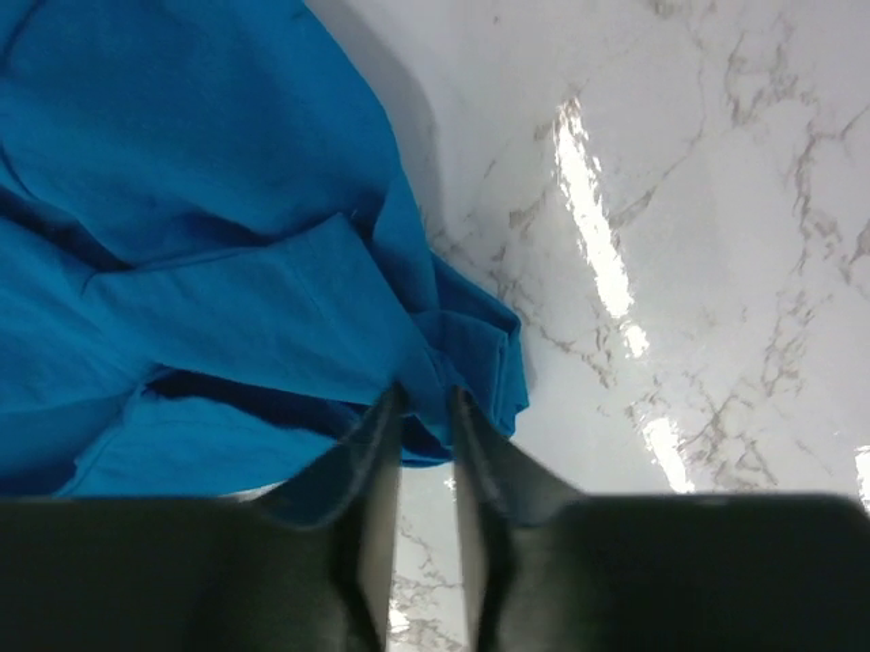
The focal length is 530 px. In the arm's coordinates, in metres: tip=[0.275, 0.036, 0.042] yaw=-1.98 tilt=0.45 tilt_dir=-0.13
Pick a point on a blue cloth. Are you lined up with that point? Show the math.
Blue cloth: pixel (222, 277)
Where the gripper would land: (425, 401)
Error right in the picture ~ -0.057 m
Error up in the picture ~ 0.033 m
Picture right, in the arm's axes = (cos(yaw), sin(yaw)) = (cos(-1.98), sin(-1.98)) = (-0.398, -0.917)
Picture up, in the arm's axes = (-sin(yaw), cos(yaw)) = (0.917, -0.398)
Move = error right * picture right + error up * picture up = -0.057 * (-0.398, -0.917) + 0.033 * (0.917, -0.398) = (0.053, 0.039) m
Goal = tip + move = (0.275, 0.036) + (0.053, 0.039) = (0.328, 0.075) m
Distance to move = sqrt(0.053**2 + 0.039**2) = 0.066 m
Lined up (within 0.02 m)? 0.066 >= 0.02, so no
